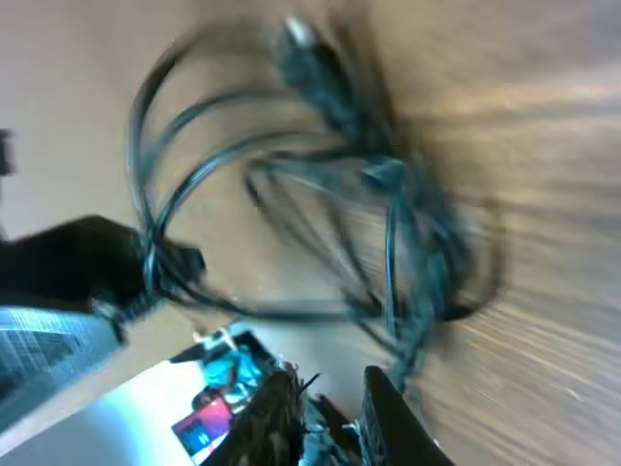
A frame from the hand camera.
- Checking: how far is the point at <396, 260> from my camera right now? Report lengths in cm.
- 21.1 cm
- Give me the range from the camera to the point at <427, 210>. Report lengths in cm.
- 17.1 cm
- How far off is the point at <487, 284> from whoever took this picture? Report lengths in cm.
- 16.4 cm
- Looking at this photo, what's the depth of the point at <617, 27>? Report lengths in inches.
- 3.4 in
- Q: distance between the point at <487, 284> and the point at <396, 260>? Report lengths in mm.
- 54 mm
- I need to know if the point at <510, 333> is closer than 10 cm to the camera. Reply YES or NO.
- NO
